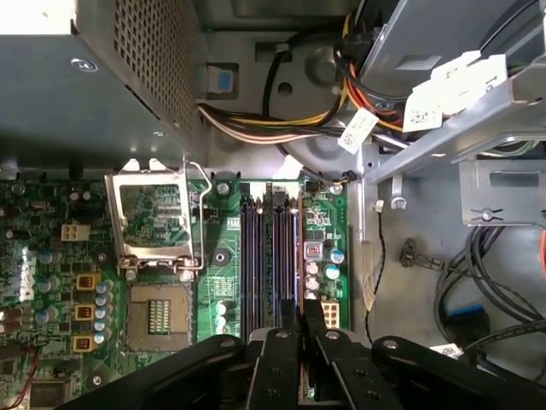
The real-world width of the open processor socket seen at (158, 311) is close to 4.0 centimetres.
